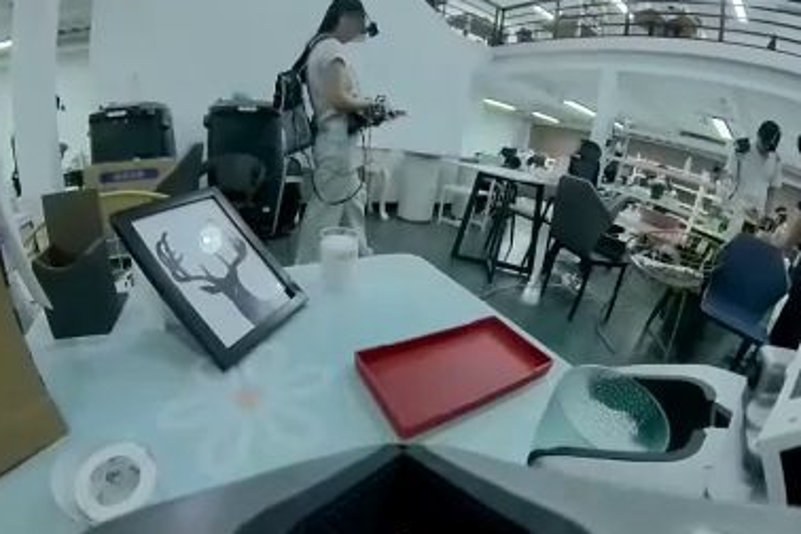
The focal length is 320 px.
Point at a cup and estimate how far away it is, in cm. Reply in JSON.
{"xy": [340, 244], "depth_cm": 43.3}
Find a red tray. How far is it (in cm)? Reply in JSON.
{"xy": [429, 380], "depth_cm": 31.1}
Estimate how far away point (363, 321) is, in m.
0.39
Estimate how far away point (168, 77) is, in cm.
191.3
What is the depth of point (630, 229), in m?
3.24
